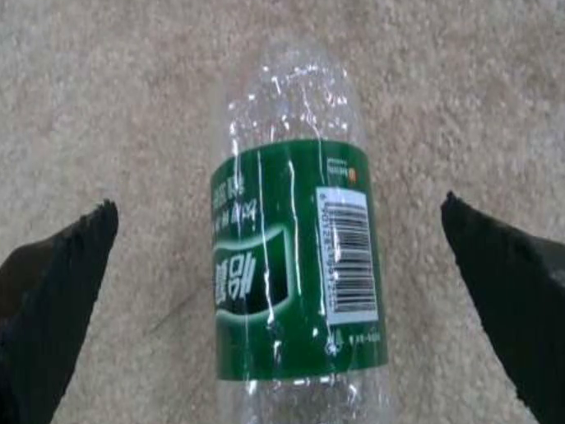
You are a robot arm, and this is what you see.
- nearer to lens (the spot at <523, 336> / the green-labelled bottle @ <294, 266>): the spot at <523, 336>
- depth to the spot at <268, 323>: 12 centimeters
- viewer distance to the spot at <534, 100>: 18 centimeters
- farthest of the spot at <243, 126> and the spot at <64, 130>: the spot at <64, 130>
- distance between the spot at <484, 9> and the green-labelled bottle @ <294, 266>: 14 centimeters
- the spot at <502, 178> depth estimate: 18 centimeters
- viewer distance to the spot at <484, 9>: 20 centimeters
